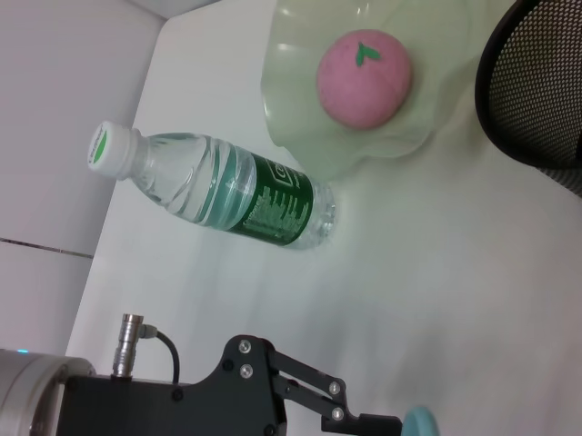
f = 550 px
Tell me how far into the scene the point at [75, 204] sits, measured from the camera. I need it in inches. 30.2 inches
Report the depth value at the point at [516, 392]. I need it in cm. 28.8 centimeters
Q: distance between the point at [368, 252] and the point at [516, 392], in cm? 13.4 centimeters
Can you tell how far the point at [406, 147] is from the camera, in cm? 33.4 centimeters
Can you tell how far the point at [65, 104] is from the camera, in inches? 28.6 inches
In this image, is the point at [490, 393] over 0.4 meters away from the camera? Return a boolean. false
